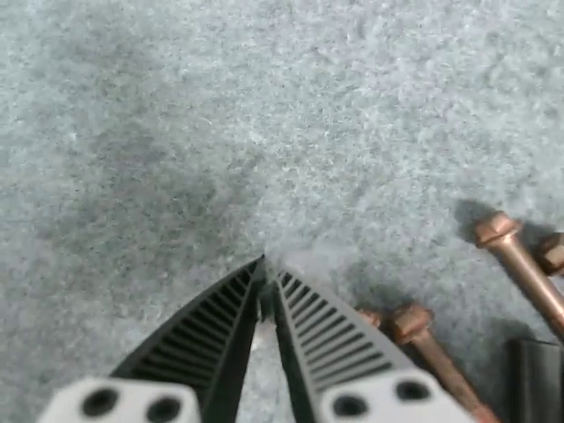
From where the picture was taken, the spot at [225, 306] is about 4.3 inches away.
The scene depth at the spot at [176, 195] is 7.4 inches.
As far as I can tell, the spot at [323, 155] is 7.5 inches from the camera.
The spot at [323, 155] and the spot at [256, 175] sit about 1.3 inches from each other.
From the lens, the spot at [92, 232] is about 7.3 inches away.
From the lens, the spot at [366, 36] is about 8.1 inches away.
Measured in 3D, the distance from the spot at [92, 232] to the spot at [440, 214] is 6.3 inches.
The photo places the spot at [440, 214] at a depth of 7.1 inches.
